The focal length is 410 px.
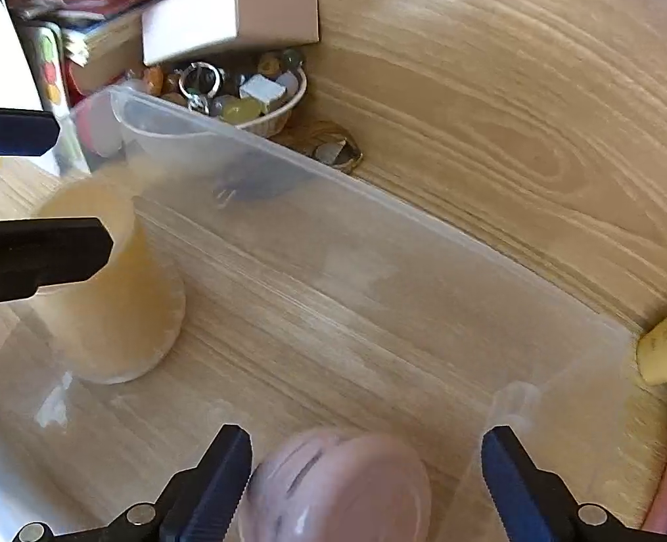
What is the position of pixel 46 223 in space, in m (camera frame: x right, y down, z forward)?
(-0.071, -0.015, 0.083)

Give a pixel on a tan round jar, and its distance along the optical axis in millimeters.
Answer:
(108, 290), 121 millimeters

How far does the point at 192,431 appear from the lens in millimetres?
153

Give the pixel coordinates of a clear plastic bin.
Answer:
(187, 119)

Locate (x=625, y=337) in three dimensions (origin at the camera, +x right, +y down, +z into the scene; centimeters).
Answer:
(10.4, 2.0, 11.6)

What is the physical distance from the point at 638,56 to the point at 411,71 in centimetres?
12.3

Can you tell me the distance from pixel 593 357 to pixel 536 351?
2.4 cm

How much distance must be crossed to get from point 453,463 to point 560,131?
0.578ft

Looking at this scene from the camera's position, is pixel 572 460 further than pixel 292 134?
No

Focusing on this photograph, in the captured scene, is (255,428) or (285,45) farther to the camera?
(285,45)

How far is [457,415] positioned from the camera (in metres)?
0.171

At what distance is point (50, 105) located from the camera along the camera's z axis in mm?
191

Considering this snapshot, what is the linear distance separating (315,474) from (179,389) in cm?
9.3

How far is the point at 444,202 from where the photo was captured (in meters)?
0.251

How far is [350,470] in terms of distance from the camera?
97 mm

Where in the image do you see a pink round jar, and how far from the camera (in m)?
(338, 520), 0.091 m

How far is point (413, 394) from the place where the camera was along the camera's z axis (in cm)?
17.6

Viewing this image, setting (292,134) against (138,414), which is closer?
(138,414)

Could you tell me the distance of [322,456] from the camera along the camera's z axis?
10.0cm

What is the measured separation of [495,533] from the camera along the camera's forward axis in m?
0.141
